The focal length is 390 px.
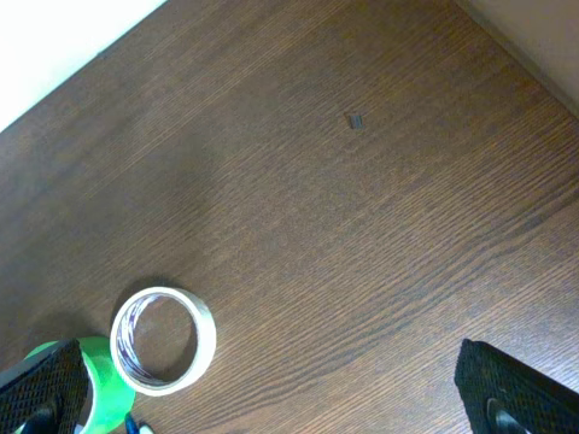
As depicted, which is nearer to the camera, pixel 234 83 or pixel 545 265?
pixel 545 265

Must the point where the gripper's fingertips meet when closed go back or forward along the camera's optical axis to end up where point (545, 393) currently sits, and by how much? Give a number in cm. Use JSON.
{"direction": "back", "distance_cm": 2.6}

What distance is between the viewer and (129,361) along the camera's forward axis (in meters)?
0.343

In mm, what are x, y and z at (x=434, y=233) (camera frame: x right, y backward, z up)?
(119, -327, -13)

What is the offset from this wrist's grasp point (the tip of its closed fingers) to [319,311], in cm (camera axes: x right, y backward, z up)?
(2.8, -23.7, -4.5)

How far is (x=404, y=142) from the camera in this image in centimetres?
34.7

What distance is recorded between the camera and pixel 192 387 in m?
0.341

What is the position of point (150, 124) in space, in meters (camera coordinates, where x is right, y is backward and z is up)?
(-0.146, -0.404, 0.097)

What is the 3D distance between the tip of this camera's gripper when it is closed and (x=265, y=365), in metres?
0.255

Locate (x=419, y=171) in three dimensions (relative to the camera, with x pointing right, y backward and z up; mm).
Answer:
(111, -339, 39)

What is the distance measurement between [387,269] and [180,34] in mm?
328

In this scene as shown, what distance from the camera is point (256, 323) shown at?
341mm

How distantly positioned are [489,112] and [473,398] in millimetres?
307

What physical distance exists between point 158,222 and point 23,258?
0.162m

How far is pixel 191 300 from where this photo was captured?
1.097 ft

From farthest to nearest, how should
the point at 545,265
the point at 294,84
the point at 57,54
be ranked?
the point at 57,54 → the point at 294,84 → the point at 545,265

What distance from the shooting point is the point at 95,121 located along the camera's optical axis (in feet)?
1.377

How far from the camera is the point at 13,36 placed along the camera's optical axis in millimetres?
375

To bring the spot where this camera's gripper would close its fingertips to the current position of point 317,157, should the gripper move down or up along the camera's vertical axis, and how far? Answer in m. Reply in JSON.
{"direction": "up", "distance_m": 0.089}

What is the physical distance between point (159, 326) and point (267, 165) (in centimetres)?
17.9

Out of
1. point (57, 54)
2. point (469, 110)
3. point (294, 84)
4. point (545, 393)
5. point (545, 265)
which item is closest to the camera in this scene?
point (545, 393)

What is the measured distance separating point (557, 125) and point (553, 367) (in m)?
0.189

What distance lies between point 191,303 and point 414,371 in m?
0.189

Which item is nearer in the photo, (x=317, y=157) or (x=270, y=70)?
(x=317, y=157)

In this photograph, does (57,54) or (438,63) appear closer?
(438,63)

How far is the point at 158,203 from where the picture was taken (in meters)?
0.383

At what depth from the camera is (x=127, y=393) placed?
338 mm
